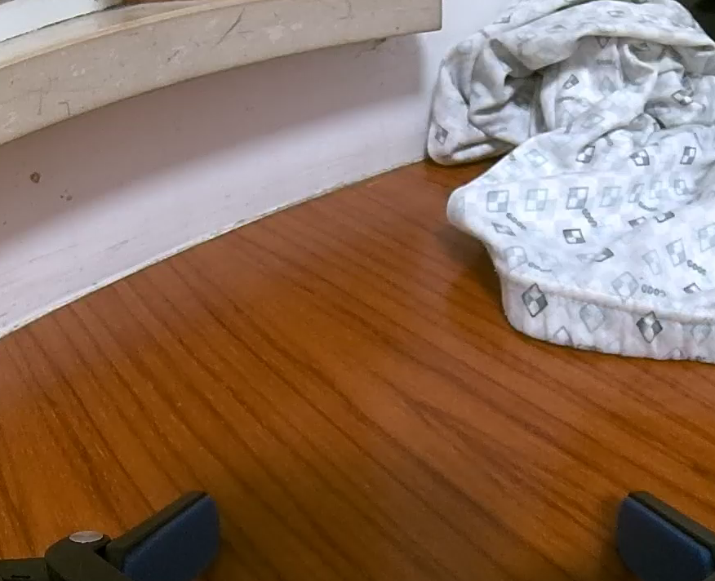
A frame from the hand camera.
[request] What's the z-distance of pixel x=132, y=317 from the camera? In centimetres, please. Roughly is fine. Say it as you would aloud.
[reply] Twenty-four centimetres.
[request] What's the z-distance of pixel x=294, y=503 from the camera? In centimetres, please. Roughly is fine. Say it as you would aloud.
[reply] Sixteen centimetres.
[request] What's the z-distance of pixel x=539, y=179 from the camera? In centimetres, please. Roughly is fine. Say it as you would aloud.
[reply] Twenty-six centimetres.
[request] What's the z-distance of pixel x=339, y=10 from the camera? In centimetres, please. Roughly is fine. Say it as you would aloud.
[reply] Twenty-five centimetres.
